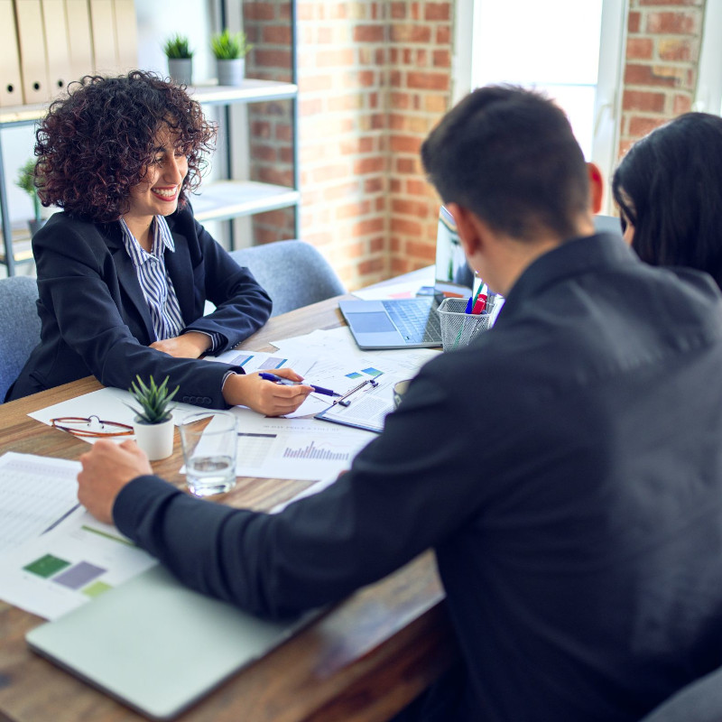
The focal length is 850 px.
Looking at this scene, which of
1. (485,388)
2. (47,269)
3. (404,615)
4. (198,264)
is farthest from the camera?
(198,264)

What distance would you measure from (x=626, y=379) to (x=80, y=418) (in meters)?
1.00

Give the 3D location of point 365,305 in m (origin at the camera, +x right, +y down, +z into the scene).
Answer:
(0.01, -0.14, 2.13)

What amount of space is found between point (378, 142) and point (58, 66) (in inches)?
64.4

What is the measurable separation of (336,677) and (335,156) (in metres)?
2.99

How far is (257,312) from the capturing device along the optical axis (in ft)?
6.47

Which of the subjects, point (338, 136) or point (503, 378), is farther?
point (338, 136)

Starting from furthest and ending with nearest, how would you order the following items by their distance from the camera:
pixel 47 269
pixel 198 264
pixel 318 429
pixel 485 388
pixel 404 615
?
pixel 198 264
pixel 47 269
pixel 318 429
pixel 404 615
pixel 485 388

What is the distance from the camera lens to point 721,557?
923 millimetres

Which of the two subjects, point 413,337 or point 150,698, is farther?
point 413,337

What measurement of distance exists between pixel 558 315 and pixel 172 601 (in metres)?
0.52

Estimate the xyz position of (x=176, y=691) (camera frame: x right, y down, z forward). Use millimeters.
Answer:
(-177, 318, 819)

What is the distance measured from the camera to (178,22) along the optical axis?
10.4ft

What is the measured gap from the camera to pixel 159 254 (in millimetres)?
1970

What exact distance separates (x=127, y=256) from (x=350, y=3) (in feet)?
6.74

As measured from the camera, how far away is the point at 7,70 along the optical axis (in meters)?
2.36

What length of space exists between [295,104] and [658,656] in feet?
8.93

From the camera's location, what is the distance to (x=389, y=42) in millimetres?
3660

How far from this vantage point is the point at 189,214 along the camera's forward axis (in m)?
2.07

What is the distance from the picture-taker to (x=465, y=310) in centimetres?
185

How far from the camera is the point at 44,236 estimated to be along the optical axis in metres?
1.77

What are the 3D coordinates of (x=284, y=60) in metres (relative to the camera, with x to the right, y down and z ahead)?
(-0.29, -1.15, 3.27)
